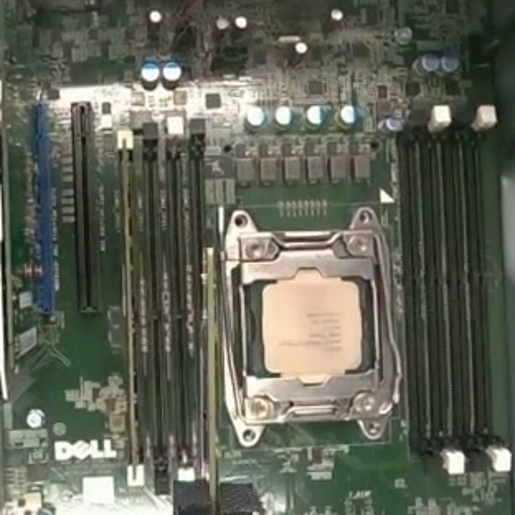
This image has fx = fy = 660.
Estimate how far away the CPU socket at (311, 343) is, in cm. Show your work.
Actual size ≈ 8.3 cm
Endpoints: (307, 232), (314, 422)
Apparent size = √((314 - 307)² + (422 - 232)²) = 190 px
Depth = focal length · actual size / apparent size = 660 · 8.3 / 190 = 28.8 cm
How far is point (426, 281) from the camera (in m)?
0.29
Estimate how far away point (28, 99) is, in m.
0.26
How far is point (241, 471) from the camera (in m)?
0.29
